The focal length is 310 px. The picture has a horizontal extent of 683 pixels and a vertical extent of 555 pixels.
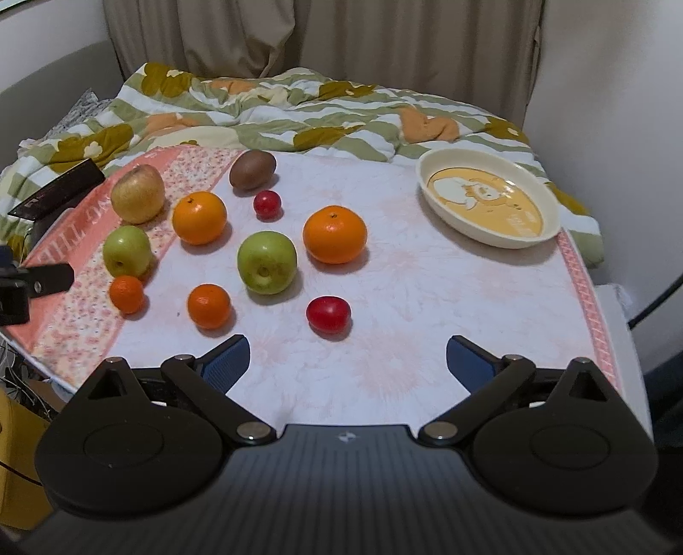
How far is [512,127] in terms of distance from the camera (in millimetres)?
1056

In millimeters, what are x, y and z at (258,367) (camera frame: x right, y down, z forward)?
(-67, 80, 228)

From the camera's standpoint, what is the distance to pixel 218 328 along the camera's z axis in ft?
0.816

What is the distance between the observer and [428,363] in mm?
237

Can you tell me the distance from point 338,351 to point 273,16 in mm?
1407

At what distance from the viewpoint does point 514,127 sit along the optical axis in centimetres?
106.5

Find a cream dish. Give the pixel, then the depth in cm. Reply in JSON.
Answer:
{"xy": [488, 204], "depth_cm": 37.9}

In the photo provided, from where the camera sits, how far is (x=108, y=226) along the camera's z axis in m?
0.328

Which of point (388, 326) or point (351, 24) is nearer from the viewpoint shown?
point (388, 326)

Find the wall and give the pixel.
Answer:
[619, 107]

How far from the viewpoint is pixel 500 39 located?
1.061m

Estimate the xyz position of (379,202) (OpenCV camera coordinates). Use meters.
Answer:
(0.040, -0.072, 0.375)

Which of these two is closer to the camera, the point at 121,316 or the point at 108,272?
the point at 121,316

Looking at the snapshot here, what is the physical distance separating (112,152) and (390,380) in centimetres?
111.1

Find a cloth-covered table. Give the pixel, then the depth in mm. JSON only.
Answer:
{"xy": [427, 299], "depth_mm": 281}

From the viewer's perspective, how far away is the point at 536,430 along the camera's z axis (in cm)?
5.0

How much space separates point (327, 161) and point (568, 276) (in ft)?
1.148

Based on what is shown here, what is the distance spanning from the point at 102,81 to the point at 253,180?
1.570 meters

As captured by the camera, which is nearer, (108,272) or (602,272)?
(108,272)

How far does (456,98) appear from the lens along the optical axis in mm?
1359
